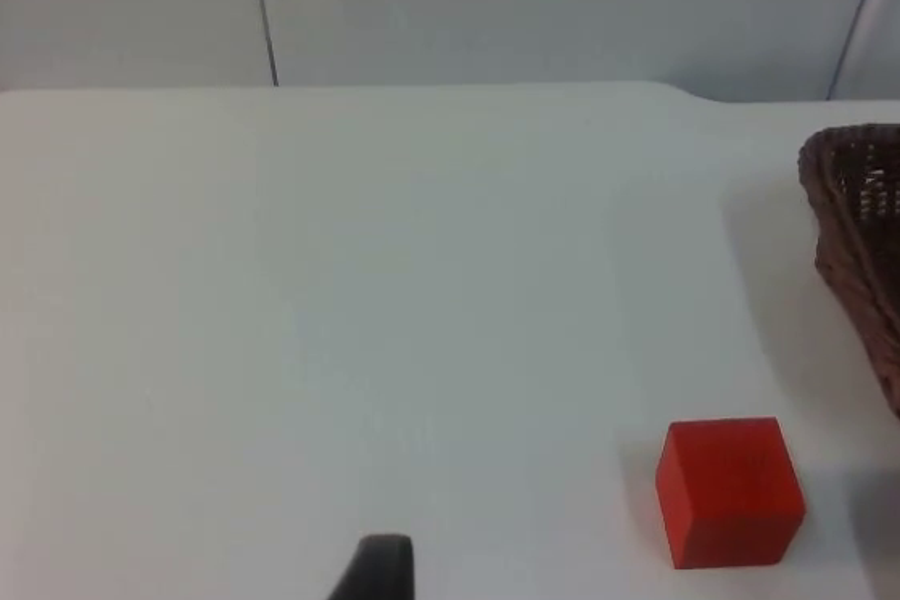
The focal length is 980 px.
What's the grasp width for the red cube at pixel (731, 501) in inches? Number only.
2.5
